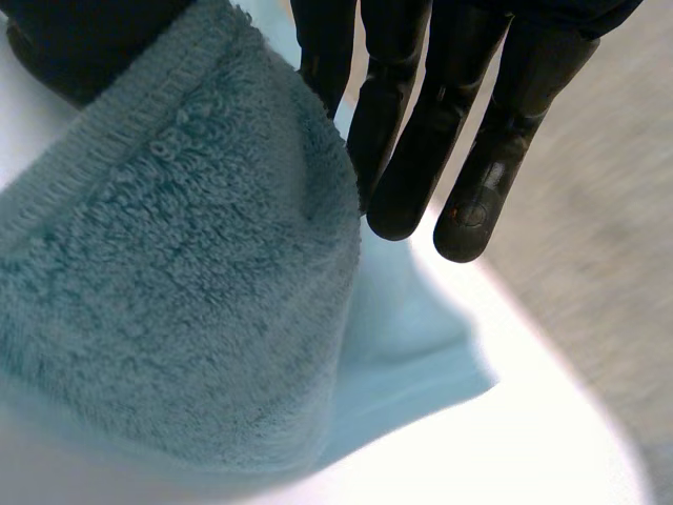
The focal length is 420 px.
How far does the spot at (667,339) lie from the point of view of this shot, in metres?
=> It's 0.527 metres away.
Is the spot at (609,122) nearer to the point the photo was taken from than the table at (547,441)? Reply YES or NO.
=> NO
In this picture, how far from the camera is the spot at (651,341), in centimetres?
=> I'd say 53.6 centimetres.
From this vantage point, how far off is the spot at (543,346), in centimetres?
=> About 58.0 centimetres.
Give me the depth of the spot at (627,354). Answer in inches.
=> I'd estimate 21.7 inches.
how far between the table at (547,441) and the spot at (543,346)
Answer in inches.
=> Somewhere around 6.6 inches.
